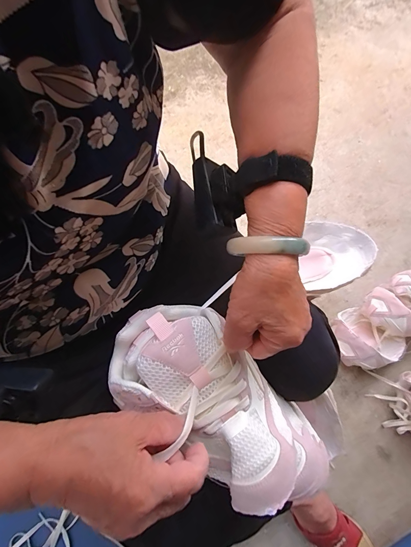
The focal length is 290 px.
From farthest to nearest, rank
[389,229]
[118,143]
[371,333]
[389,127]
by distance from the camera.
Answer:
[389,127] → [389,229] → [371,333] → [118,143]

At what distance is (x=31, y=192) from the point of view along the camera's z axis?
0.179 metres

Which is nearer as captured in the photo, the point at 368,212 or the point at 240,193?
the point at 240,193

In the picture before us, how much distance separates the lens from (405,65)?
4.185ft

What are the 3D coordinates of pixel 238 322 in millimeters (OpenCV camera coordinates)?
(26, 37, 223)

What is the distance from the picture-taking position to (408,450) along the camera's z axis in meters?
0.654

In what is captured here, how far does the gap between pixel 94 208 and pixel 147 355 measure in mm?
133

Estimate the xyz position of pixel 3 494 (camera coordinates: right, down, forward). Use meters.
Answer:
(-0.118, 0.129, 0.169)

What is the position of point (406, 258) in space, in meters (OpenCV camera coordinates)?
(0.597, -0.045, 0.859)

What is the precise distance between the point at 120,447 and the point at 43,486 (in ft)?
0.155

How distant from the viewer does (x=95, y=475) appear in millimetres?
176

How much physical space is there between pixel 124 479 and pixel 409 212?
106.5 cm

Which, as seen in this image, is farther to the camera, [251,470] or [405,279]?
[405,279]

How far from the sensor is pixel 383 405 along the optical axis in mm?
686

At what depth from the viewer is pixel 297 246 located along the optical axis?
21.7cm

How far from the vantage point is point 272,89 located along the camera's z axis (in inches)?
8.53

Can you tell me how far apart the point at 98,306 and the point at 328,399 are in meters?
0.510

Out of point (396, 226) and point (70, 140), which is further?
point (396, 226)

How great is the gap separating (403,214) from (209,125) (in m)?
0.732

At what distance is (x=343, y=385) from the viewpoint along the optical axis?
70.5 centimetres

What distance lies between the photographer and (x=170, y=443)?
0.222m

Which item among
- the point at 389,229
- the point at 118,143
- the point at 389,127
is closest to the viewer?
the point at 118,143

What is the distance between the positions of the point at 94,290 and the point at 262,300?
156 millimetres
